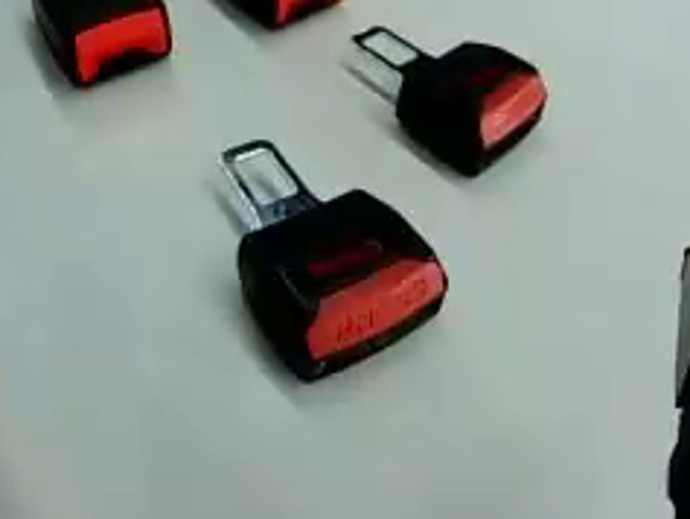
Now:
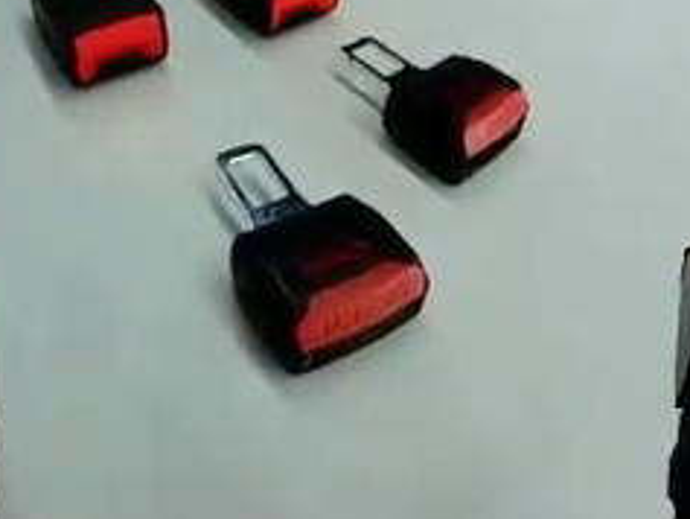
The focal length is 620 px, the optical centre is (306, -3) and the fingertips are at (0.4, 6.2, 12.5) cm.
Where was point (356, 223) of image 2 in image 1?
[369, 219]
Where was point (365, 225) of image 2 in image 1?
[378, 222]
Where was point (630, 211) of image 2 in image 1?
[647, 198]
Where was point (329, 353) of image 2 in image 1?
[343, 358]
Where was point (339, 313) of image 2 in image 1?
[352, 316]
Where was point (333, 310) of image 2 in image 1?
[346, 313]
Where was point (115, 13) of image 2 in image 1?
[117, 10]
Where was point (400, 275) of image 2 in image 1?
[416, 274]
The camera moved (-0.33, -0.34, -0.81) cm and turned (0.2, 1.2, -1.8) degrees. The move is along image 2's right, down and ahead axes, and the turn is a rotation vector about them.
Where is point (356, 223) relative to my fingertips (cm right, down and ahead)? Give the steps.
Same point in image 1: (369, 219)
Lens distortion: small
Without the rotation = (369, 219) rotated by (-0.2, -1.2, 1.8) degrees = (349, 223)
Disparity in x = 349 - 356 = -7 px, too small to triangulate
Estimated depth ≈ 18.9 cm
Right of the camera ≈ 1.6 cm
Down from the camera ≈ 7.2 cm
From the fingertips = (right, down, depth) - fingertips = (1.6, 7.2, 18.9) - (0.4, 6.2, 12.5) = (1.2, 1.0, 6.4) cm
Between the fingers? no
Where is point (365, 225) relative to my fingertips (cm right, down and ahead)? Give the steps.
Same point in image 1: (378, 222)
Lens distortion: small
Without the rotation = (378, 222) rotated by (-0.2, -1.2, 1.8) degrees = (358, 226)
Disparity in x = 358 - 365 = -7 px, too small to triangulate
Estimated depth ≈ 18.8 cm
Right of the camera ≈ 1.9 cm
Down from the camera ≈ 7.3 cm
From the fingertips = (right, down, depth) - fingertips = (1.9, 7.3, 18.8) - (0.4, 6.2, 12.5) = (1.5, 1.1, 6.3) cm
Between the fingers? no
